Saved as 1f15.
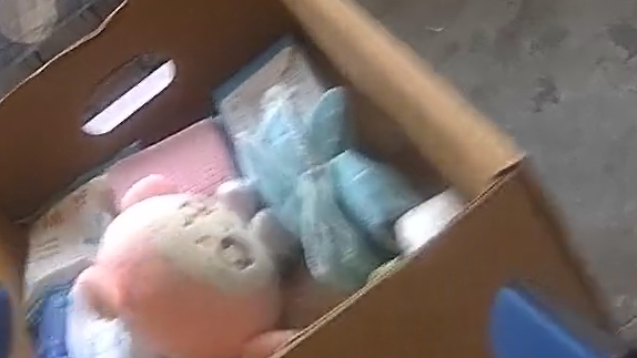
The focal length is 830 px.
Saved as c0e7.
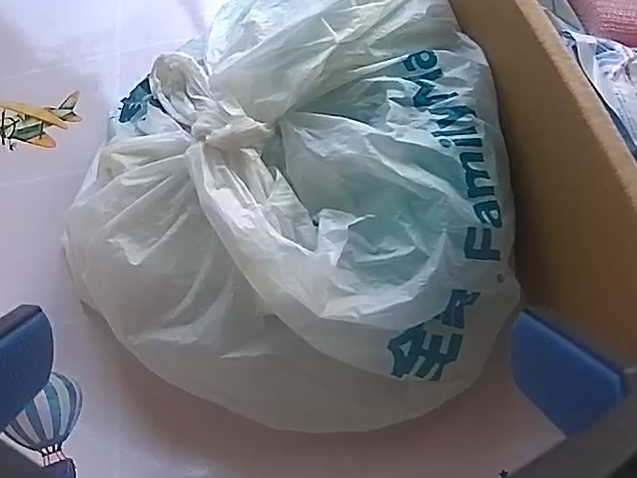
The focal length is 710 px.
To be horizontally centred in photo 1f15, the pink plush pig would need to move right.
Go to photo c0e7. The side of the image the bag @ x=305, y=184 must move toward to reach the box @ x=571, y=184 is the right.
